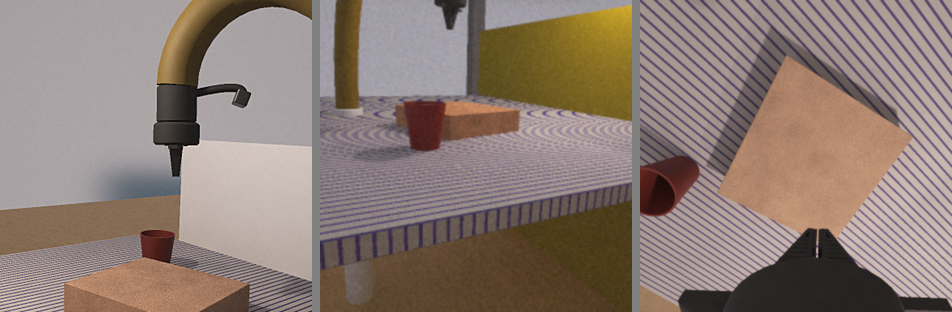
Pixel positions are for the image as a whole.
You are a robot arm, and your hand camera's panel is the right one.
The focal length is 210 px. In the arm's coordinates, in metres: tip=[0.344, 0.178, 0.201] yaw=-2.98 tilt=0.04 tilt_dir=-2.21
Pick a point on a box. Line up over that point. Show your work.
Box: at (811, 153)
Where the gripper would land: (816, 151)
Error right in the picture ≈ -0.007 m
Error up in the picture ≈ -0.003 m
Picture right, in the arm's axes = (cos(yaw), sin(yaw)) = (cos(-2.98), sin(-2.98)) = (-0.987, -0.161)
Picture up, in the arm's axes = (-sin(yaw), cos(yaw)) = (0.161, -0.987)
Move = error right · picture right + error up · picture up = -0.007 · (-0.987, -0.161) + (-0.003) · (0.161, -0.987) = (0.006, 0.004) m
Target = tip + move = (0.344, 0.178) + (0.006, 0.004) = (0.350, 0.182) m
Length of the move = √(0.006² + 0.004²) = 0.007 m
Lined up already (within 0.02 m)? 0.007 < 0.02, so yes
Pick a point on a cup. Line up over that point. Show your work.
Cup: at (655, 188)
Where the gripper would land: (816, 151)
Error right in the picture ≈ -0.267 m
Error up in the picture ≈ -0.075 m
Picture right, in the arm's axes = (cos(yaw), sin(yaw)) = (cos(-2.98), sin(-2.98)) = (-0.987, -0.161)
Picture up, in the arm's axes = (-sin(yaw), cos(yaw)) = (0.161, -0.987)
Move = error right · picture right + error up · picture up = -0.267 · (-0.987, -0.161) + (-0.075) · (0.161, -0.987) = (0.251, 0.117) m
Target = tip + move = (0.344, 0.178) + (0.251, 0.117) = (0.595, 0.295) m
Length of the move = √(0.251² + 0.117²) = 0.277 m
Lined up already (within 0.02 m)? 0.277 ≥ 0.02, so no
